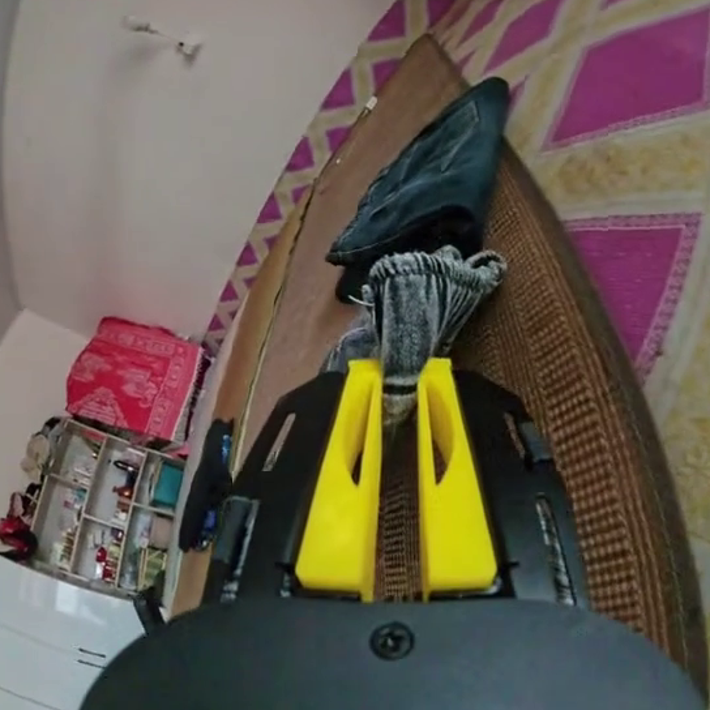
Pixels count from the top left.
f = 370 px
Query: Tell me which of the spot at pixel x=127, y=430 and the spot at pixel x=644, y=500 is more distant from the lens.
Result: The spot at pixel x=127, y=430 is the more distant one.
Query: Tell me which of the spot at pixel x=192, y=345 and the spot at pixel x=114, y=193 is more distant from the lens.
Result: The spot at pixel x=192, y=345 is the more distant one.
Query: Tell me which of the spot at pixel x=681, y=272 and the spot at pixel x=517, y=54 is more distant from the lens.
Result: The spot at pixel x=517, y=54 is the more distant one.
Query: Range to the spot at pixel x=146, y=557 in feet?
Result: The depth is 9.0 ft.
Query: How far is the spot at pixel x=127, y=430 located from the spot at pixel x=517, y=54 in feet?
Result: ~12.0 ft
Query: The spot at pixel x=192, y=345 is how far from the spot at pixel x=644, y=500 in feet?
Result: That's roughly 12.1 ft.
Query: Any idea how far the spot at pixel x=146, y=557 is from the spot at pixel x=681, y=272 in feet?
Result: I get 12.4 ft.
